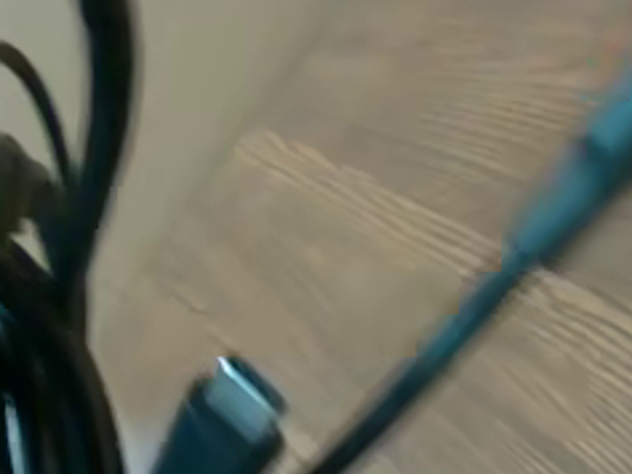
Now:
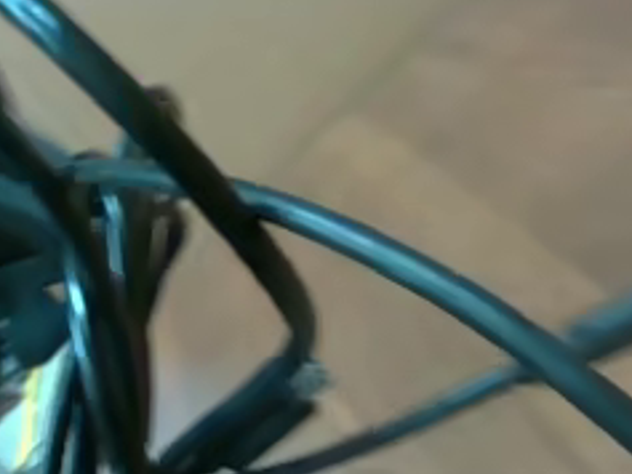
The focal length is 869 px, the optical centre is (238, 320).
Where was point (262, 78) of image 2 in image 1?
[157, 104]
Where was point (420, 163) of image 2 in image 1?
[338, 166]
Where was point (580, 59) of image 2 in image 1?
[482, 31]
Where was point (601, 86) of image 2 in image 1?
[511, 56]
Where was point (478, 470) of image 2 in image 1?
out of view
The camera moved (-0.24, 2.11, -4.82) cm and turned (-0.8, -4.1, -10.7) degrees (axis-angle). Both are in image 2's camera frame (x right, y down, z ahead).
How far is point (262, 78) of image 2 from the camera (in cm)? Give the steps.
Same point in image 1: (157, 104)
Lens distortion: small
Corrected for the turn = (157, 104) rotated by (0.8, 4.1, 10.7) degrees = (262, 86)
Disparity in y = 86 - 78 = 8 px, too small to triangulate
Depth by eye ≈ 90.8 cm
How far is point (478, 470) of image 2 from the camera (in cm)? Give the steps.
Same point in image 1: out of view, so can't triangulate
Depth by eye ≈ 46.0 cm
